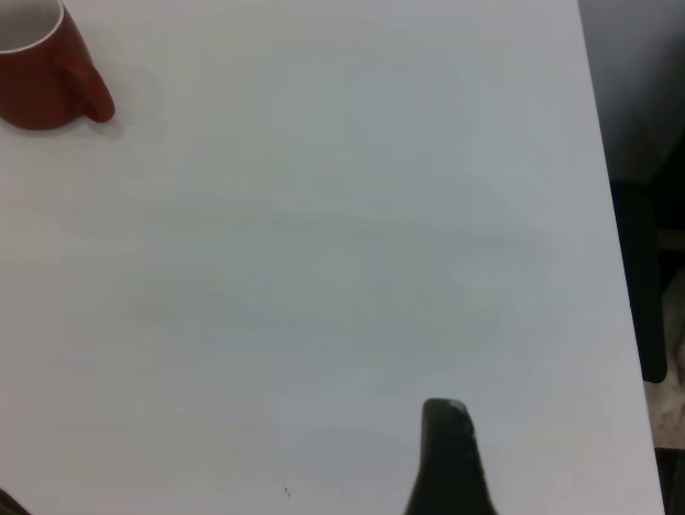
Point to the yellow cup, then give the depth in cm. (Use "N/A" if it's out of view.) N/A
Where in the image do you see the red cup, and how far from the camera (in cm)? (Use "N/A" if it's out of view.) x=33, y=69, 50.3 centimeters
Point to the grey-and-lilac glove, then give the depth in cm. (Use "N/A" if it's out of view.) N/A
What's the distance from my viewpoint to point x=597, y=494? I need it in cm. 44.3 centimeters
